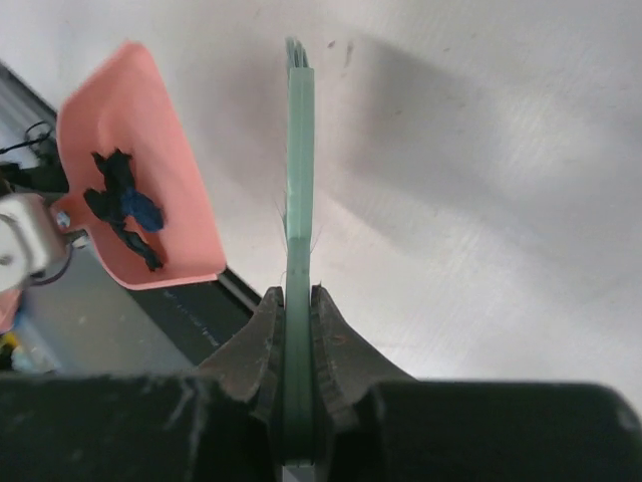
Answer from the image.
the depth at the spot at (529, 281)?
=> Around 27.4 centimetres
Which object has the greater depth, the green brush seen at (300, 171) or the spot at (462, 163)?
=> The spot at (462, 163)
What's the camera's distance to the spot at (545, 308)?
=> Around 27.1 centimetres
